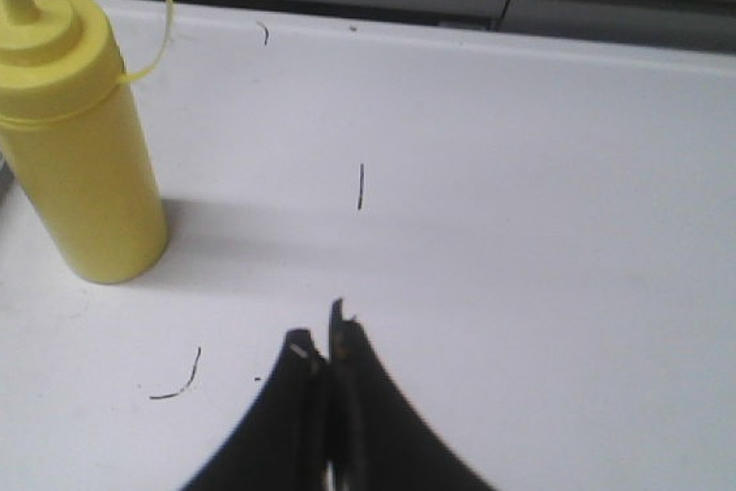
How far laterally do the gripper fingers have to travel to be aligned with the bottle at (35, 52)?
10.9 centimeters left

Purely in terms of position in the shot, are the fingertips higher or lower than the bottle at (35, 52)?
lower

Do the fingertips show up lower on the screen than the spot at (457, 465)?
no

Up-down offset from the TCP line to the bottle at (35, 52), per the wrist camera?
3.7 centimeters up

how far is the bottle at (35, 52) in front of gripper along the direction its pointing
14.8 centimeters

